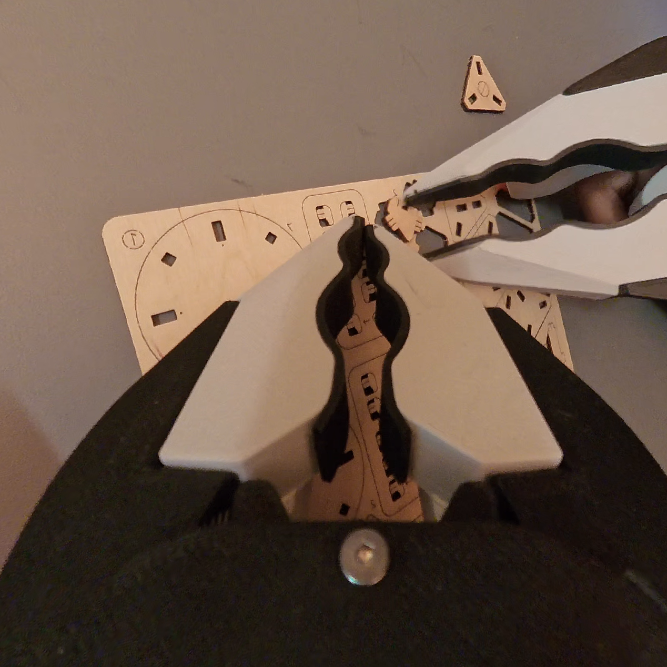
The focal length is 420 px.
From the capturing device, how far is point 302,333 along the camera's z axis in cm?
9.0

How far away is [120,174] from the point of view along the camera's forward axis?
0.381ft

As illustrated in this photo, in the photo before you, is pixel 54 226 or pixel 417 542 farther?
pixel 54 226

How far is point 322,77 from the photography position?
5.62 inches

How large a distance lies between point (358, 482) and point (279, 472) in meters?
0.088

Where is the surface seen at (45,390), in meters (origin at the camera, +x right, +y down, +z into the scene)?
(-0.068, 0.012, 0.113)

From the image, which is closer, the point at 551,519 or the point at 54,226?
the point at 551,519

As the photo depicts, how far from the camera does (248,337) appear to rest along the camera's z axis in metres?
0.090

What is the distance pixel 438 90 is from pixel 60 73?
0.138m

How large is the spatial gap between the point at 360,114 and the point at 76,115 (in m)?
0.092

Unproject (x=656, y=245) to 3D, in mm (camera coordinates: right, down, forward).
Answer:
(100, -27, 119)

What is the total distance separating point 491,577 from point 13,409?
109 millimetres

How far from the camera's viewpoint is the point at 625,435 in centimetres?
6.8

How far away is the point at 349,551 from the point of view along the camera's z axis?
0.056 metres

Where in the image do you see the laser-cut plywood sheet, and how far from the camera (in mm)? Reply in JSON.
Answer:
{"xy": [195, 265], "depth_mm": 125}

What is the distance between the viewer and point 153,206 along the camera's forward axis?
0.395 ft

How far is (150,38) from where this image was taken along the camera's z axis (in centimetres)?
11.7
